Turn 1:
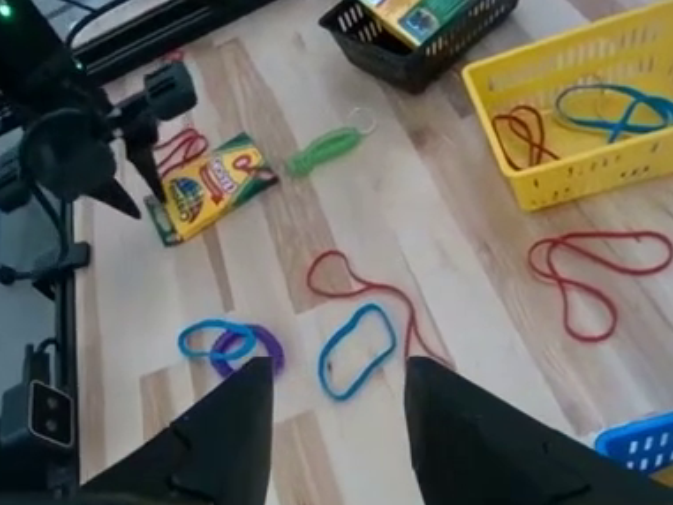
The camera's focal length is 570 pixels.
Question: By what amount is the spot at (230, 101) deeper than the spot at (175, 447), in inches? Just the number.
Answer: 20.4

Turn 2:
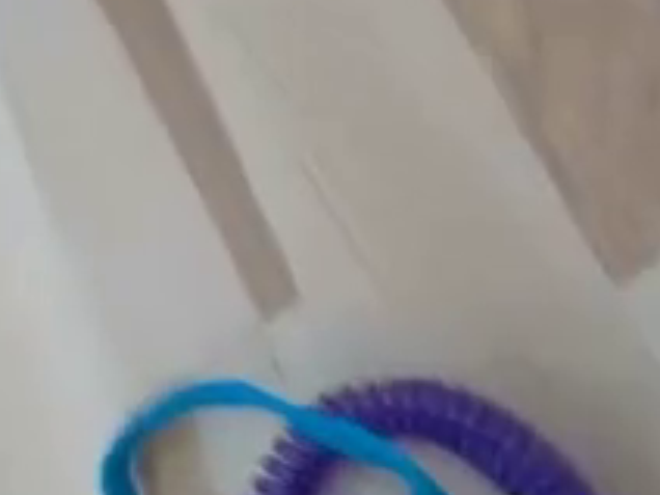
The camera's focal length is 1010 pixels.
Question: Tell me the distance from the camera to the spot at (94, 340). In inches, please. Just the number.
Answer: 7.5

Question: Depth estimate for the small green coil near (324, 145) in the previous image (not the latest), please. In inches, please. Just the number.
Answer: 20.0

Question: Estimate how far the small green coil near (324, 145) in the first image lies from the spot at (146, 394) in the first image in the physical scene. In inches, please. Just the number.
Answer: 10.1

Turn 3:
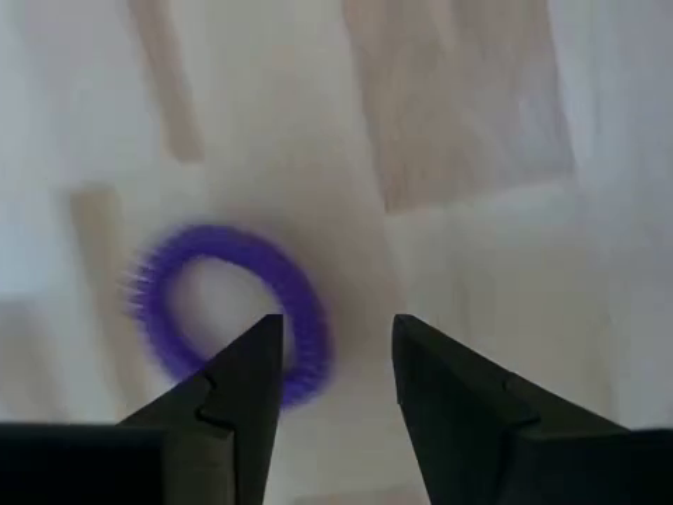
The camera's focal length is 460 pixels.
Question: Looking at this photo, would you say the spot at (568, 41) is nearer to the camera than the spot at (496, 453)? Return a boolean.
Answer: false

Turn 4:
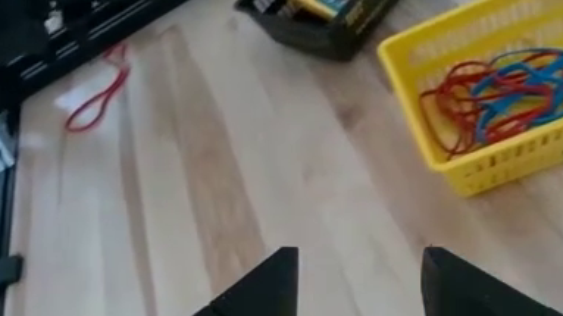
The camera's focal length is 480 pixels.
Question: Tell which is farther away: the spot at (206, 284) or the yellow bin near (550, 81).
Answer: spot at (206, 284)

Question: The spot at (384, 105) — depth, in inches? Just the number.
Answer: 14.2

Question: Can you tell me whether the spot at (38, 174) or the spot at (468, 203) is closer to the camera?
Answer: spot at (468, 203)

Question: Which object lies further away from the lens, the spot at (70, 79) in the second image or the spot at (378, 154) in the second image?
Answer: spot at (70, 79) in the second image

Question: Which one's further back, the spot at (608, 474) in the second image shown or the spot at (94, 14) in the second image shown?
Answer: spot at (94, 14) in the second image shown

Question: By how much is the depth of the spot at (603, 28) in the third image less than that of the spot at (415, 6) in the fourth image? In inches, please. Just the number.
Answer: 11.7

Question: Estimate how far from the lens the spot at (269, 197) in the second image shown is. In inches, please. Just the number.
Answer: 7.0

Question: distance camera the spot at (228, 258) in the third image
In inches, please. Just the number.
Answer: 4.7

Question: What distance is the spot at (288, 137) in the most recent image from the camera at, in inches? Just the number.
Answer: 15.1

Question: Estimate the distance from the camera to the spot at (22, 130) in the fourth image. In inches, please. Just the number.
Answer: 22.3

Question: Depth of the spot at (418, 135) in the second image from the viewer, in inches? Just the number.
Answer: 6.5

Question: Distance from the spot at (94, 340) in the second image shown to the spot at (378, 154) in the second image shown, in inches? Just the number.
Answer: 2.6

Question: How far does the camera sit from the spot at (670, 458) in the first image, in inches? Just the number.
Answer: 11.5

